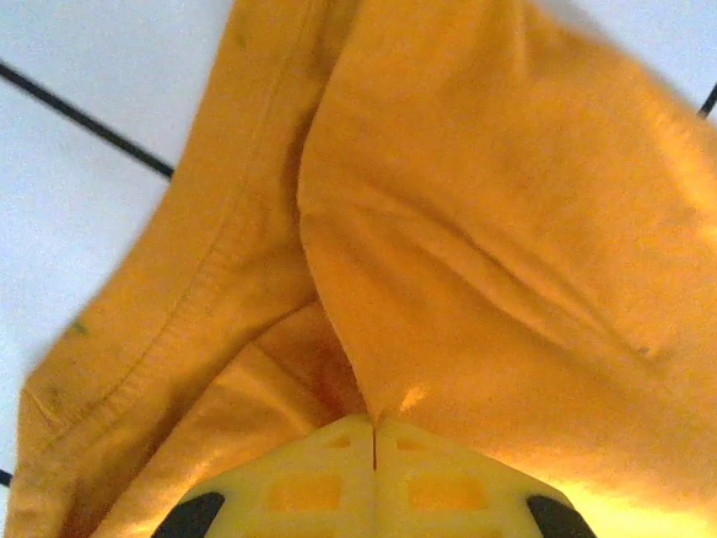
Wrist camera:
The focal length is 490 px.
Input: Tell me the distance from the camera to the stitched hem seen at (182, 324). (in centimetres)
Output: 13.8 centimetres
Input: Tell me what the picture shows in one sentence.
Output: A gripper with yellow fingers is at a fold of a rumpled orange-yellow fabric item lying on a white surface with dark lines.
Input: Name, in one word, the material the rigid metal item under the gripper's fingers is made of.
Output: Fabric
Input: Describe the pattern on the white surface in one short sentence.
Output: The white surface is crossed by thin, dark straight lines, like gaps between tiles.
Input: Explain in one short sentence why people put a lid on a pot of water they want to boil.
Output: A lid traps heat, so the water boils sooner.
